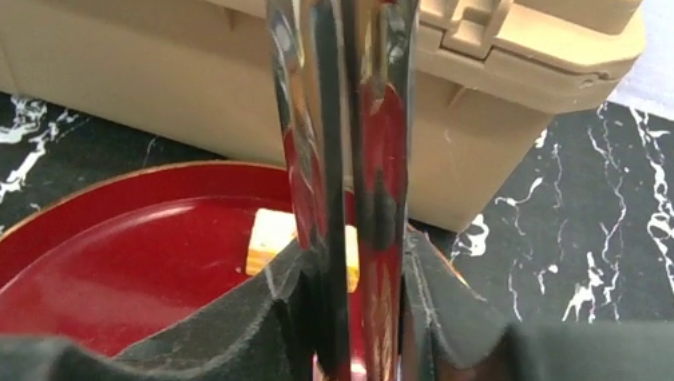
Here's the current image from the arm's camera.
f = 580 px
the spot at pixel (547, 380) z distance from camera: 3 cm
farther from viewpoint the spot at pixel (526, 40) vs the spot at pixel (218, 177): The spot at pixel (218, 177)
the spot at pixel (480, 223) camera distance: 40 cm
camera-nearest of the spot at pixel (193, 150) and the spot at pixel (127, 282): The spot at pixel (127, 282)
